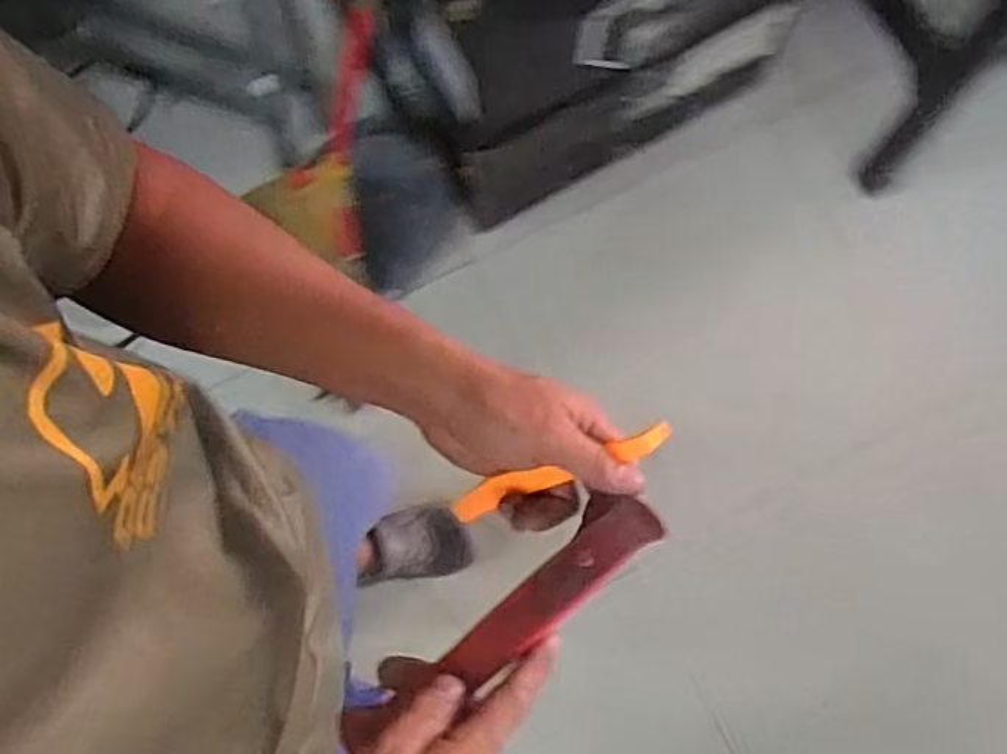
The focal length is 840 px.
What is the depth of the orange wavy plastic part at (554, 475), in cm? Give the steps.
Opposite edges: (450, 510), (670, 428)
True size ~ 13.2 cm
Size in the image = sqrt((670 - 450)**2 + (510 - 428)**2) = 235 px
Depth = focal length * true size / size in the image = 840 * 13.2 / 235 = 47.2 cm
